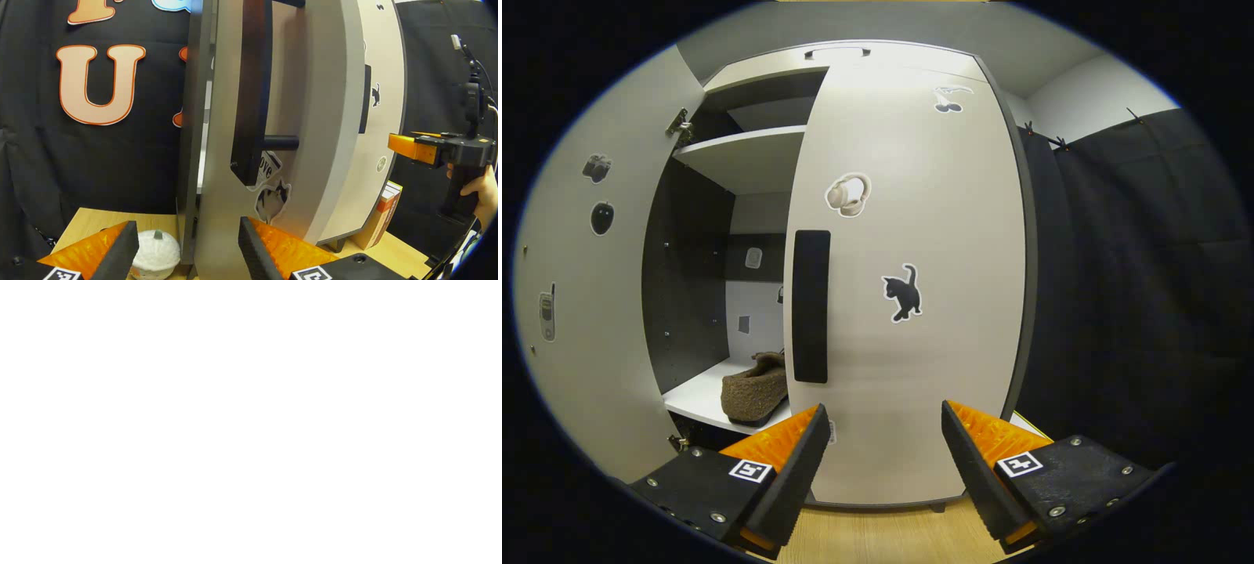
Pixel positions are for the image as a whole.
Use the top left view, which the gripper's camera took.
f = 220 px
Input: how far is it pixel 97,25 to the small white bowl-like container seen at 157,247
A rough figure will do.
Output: ~0.73 meters
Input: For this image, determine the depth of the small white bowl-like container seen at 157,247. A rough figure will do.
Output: Depth: 0.36 meters.
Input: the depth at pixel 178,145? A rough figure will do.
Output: 0.68 meters, roughly.
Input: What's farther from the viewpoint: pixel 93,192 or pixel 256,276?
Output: Pixel 93,192, I'd say.
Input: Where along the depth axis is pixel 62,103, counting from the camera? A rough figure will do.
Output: It's about 0.49 meters away.
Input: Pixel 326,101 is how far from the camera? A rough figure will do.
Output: Roughly 0.12 meters.
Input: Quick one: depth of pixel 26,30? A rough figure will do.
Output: Maybe 0.35 meters.
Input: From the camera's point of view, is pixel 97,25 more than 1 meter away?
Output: no
